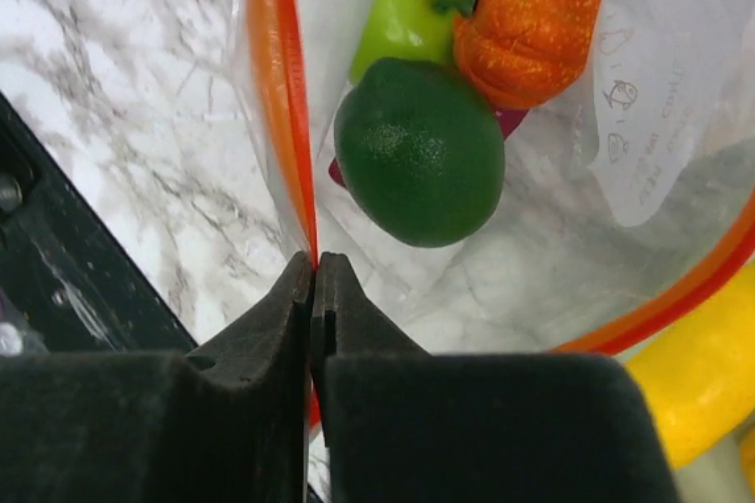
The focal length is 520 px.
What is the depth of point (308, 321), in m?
0.097
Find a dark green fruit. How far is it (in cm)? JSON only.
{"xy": [417, 137], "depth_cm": 19.5}
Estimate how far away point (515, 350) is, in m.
0.320
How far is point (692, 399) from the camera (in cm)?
23.6
